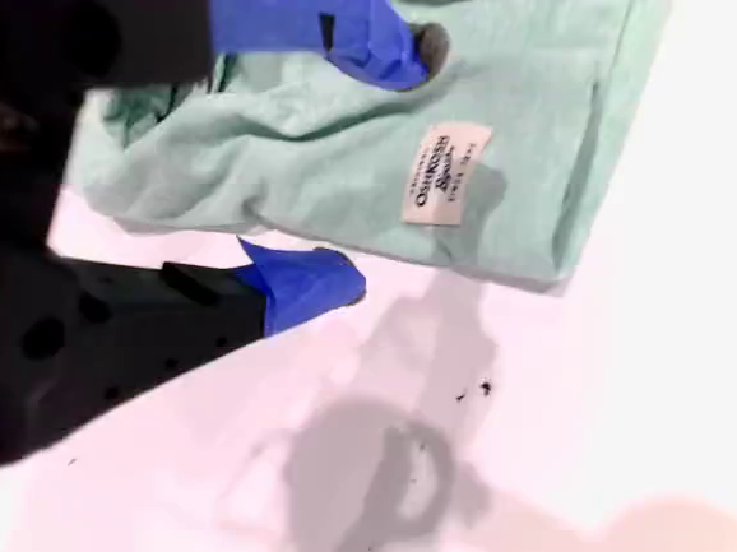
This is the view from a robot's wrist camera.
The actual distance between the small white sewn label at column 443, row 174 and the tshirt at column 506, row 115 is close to 0.8 inches.
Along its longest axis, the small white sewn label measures 1.1 inches.
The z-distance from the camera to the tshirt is 5.2 inches.
